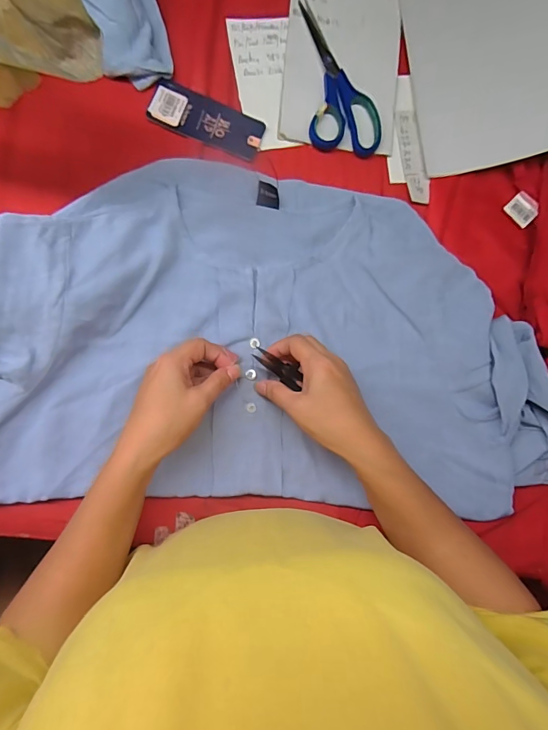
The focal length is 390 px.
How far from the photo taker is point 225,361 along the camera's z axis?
1.178 feet

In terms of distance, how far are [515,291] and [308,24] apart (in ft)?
1.234

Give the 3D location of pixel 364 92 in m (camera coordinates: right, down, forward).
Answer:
(0.098, -0.296, 0.476)

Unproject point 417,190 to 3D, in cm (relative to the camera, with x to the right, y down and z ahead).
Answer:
(15.7, -19.0, 47.2)

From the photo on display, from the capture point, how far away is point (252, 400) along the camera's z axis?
388 millimetres

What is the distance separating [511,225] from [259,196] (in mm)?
289

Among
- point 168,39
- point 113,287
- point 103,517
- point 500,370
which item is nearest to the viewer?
point 103,517

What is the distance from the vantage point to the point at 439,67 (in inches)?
19.38

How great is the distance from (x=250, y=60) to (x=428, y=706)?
573mm

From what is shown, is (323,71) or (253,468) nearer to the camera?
(253,468)

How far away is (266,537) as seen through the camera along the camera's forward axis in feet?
0.906

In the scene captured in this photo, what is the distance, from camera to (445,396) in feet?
1.402

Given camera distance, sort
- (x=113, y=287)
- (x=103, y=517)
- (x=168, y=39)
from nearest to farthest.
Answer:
(x=103, y=517) → (x=113, y=287) → (x=168, y=39)

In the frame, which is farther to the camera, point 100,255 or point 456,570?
point 100,255

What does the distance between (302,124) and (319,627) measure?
0.477 meters

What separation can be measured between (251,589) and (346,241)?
35.3cm

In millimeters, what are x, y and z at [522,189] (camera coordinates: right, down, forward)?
(282, -196, 494)

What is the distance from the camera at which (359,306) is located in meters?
0.434

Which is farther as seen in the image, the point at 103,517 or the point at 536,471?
the point at 536,471

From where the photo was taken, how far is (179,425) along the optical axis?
0.312 meters

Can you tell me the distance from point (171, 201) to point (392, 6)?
1.145ft

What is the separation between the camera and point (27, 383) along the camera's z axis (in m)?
0.353

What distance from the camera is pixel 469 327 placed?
421 mm
